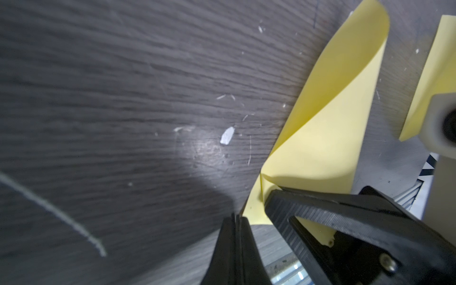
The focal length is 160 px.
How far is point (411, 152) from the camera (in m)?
0.28
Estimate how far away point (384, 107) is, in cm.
16.6
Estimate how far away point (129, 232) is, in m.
0.07
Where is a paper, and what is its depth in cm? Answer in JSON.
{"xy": [312, 159], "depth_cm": 9.9}
